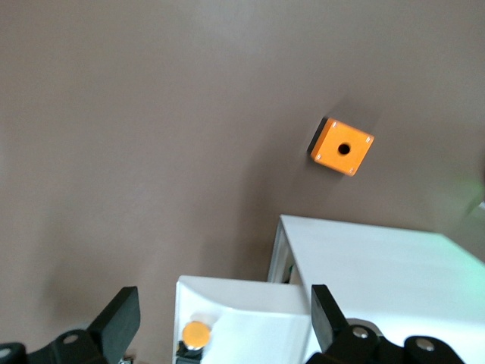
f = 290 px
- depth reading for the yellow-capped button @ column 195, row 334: 40.0 cm
